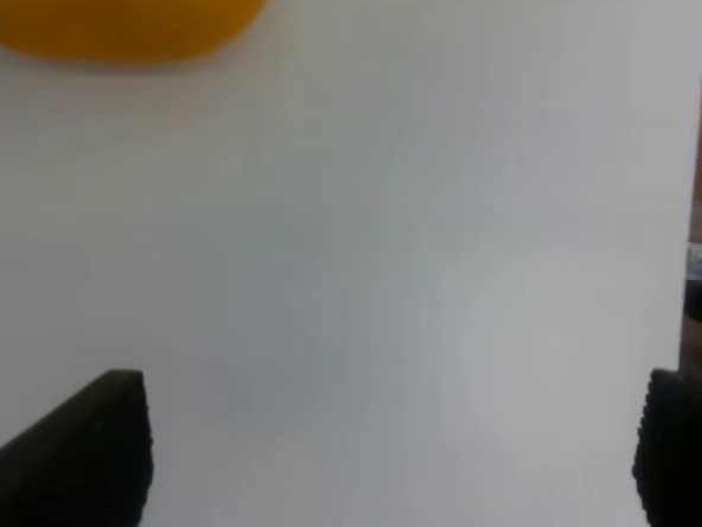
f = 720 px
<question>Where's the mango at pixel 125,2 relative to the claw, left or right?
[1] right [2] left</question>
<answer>2</answer>
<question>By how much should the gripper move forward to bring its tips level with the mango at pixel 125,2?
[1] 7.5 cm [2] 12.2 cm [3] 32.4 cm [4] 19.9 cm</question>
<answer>4</answer>
